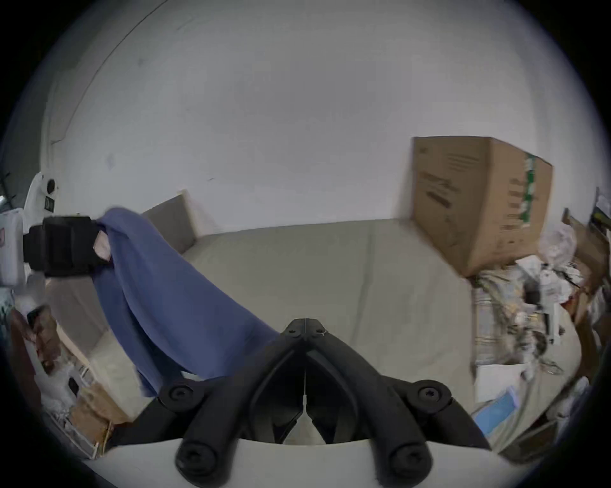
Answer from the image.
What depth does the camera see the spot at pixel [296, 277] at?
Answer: 0.658 meters.
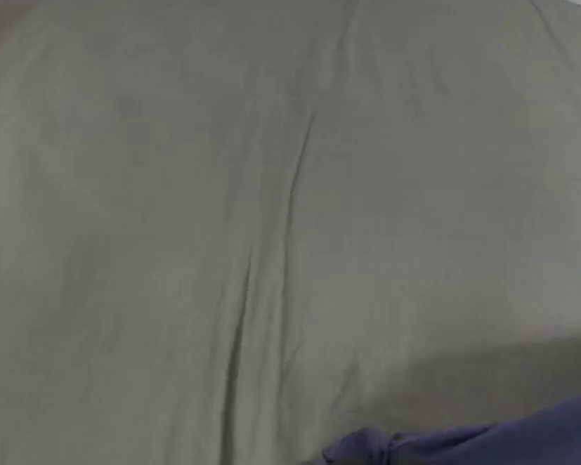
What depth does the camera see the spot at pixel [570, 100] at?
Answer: 0.338 meters.
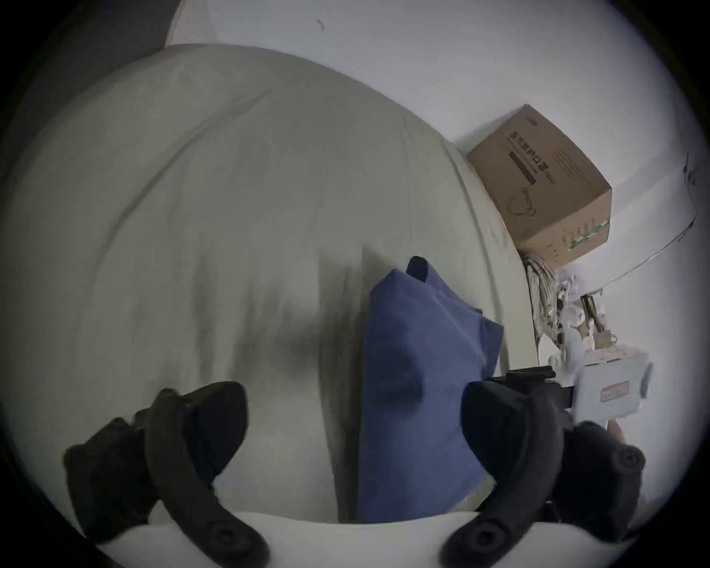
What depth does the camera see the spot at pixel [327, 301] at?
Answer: 0.149 meters.
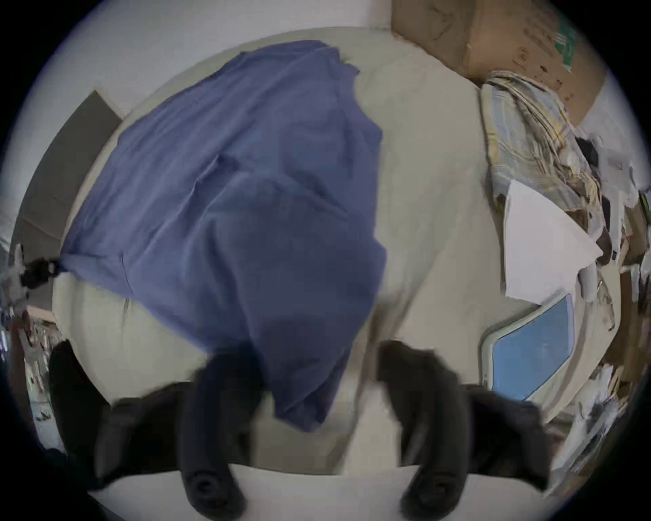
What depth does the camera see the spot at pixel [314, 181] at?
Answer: 0.127 meters.
